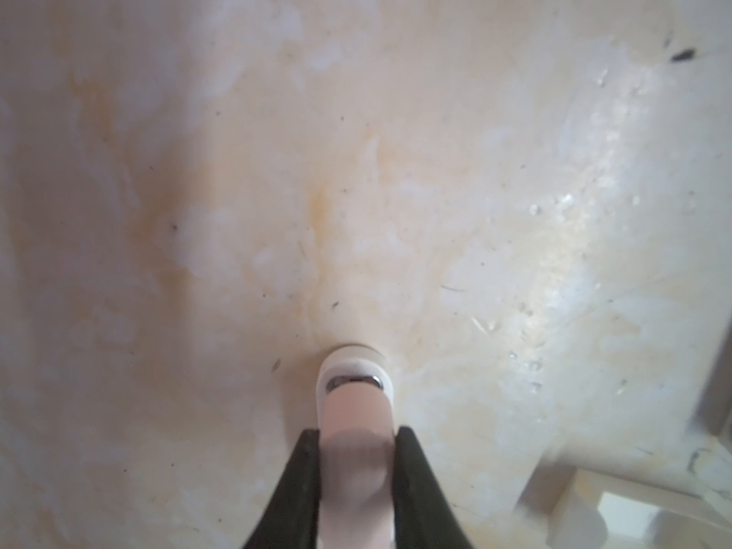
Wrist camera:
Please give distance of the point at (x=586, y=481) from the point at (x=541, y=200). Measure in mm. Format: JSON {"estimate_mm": 103}
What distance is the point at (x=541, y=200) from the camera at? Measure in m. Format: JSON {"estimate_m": 0.09}
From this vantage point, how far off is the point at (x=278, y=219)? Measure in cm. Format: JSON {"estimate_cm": 10}
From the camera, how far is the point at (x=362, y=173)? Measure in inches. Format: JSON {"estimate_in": 4}
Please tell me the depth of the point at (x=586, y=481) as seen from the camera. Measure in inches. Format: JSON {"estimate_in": 5}
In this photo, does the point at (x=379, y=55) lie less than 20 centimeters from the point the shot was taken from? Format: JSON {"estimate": true}
